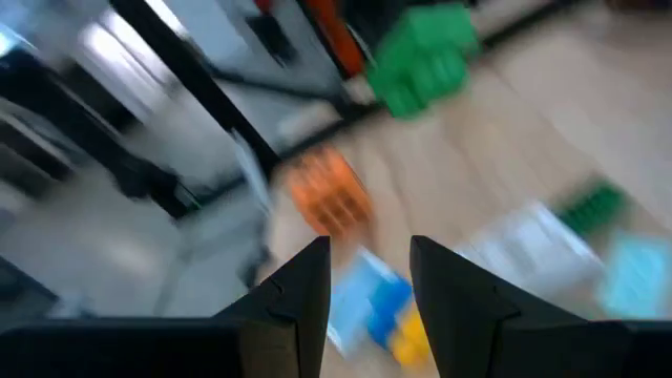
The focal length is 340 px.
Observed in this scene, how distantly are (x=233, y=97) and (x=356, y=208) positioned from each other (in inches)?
12.26

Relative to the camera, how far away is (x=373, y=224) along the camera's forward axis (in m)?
0.437

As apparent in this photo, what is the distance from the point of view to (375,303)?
0.318 metres

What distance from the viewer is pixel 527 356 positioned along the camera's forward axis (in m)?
0.050

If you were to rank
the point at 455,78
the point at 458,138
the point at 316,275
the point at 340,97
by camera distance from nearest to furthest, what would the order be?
the point at 316,275 → the point at 455,78 → the point at 458,138 → the point at 340,97

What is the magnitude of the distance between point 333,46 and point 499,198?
2378 mm

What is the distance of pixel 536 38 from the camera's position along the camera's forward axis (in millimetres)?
523

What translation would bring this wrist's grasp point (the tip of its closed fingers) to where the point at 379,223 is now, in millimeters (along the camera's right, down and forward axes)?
(43, 23, 324)

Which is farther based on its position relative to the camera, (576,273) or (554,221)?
(554,221)

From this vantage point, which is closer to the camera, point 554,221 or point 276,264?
point 554,221

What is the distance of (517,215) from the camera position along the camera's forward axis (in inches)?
13.12

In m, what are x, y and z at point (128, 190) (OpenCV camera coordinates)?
(-0.413, 0.000, 0.665)

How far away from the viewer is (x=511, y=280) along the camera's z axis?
0.906ft

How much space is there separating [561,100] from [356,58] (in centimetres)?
219.9

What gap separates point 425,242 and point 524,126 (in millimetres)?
382

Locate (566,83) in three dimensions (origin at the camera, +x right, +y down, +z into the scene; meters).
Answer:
(0.288, -0.135, 0.422)

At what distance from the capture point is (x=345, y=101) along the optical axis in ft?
1.963

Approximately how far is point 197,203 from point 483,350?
2.501ft

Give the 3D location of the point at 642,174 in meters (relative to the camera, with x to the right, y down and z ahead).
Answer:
(0.270, -0.014, 0.296)

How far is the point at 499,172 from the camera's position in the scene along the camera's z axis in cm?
38.3

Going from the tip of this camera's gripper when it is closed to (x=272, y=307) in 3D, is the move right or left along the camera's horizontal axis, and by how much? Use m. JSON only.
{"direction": "left", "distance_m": 0.022}

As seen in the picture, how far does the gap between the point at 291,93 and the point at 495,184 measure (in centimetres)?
36.4

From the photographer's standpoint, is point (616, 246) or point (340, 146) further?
point (340, 146)

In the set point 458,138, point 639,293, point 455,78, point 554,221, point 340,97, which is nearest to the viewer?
point 455,78

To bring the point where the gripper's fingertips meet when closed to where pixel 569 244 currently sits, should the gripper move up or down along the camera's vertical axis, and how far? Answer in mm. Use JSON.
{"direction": "down", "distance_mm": 25}

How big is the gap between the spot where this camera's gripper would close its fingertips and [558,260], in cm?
23.2

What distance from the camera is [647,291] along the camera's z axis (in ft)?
0.754
